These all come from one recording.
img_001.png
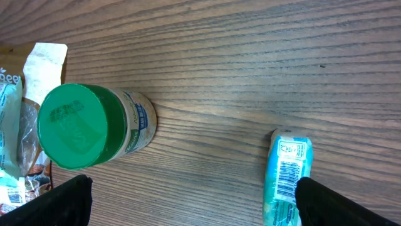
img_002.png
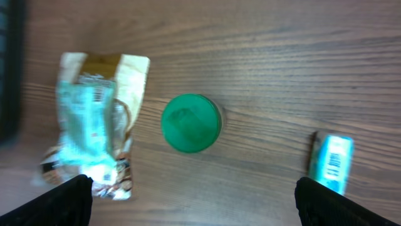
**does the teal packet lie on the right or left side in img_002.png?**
right

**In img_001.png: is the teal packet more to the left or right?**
right

